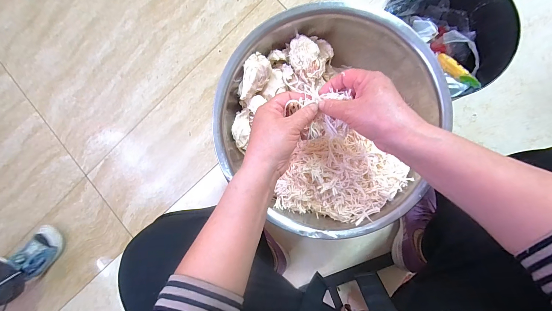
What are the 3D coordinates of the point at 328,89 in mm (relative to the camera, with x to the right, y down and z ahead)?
(66, -83, 316)

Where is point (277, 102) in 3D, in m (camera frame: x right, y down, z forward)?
(0.002, -0.067, 0.313)

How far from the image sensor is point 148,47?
0.772 metres

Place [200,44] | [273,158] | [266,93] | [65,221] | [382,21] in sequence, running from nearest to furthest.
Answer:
[273,158] < [382,21] < [266,93] < [200,44] < [65,221]

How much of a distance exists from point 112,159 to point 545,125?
119.6 cm

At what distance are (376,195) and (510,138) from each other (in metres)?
0.502

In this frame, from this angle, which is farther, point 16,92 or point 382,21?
point 16,92

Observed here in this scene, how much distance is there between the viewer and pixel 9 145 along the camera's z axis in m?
0.852

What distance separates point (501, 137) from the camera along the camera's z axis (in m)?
0.619

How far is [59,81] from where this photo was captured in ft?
2.707

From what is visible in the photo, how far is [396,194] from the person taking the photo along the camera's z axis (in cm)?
37.4

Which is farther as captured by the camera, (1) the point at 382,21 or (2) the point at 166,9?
(2) the point at 166,9

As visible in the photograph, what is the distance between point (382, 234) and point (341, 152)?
1.350 ft

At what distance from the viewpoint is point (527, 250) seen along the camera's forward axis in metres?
0.223

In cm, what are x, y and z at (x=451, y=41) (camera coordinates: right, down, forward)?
(34.7, -22.4, 49.3)

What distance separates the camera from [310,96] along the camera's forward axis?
1.047 feet

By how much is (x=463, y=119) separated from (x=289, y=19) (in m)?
0.538

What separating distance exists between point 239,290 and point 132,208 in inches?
25.38

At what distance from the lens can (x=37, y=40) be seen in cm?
84.4

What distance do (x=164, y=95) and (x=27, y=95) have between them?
51.4cm

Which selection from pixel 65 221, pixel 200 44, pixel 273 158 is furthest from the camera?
pixel 65 221

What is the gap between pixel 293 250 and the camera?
696 mm
